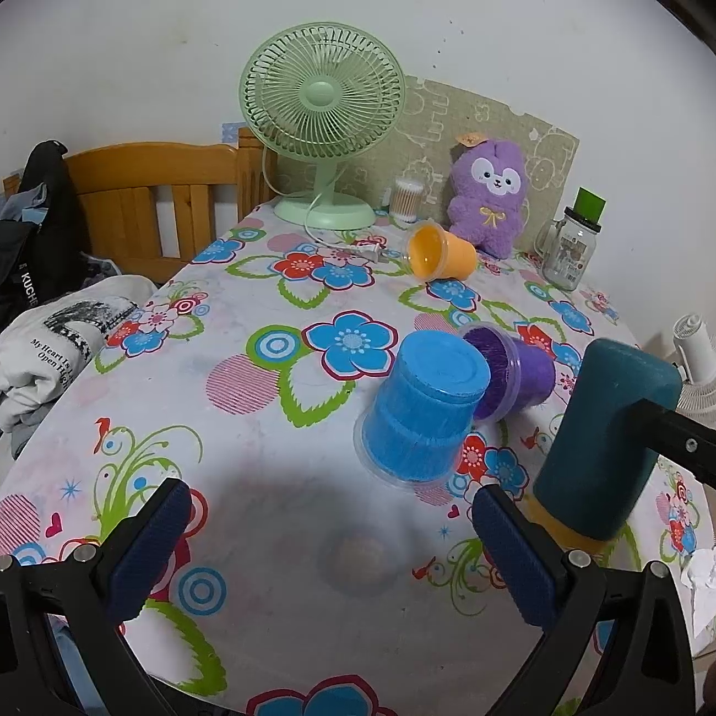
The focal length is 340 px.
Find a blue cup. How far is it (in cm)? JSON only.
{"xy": [413, 431], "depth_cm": 18.0}
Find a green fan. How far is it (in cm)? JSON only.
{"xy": [293, 105], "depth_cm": 31.8}
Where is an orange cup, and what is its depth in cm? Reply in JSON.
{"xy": [437, 254], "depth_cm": 37.9}
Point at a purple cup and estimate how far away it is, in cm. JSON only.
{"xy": [511, 396], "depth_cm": 20.0}
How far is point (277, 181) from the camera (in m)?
0.592
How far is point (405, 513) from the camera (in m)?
0.195
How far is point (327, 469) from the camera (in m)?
0.212
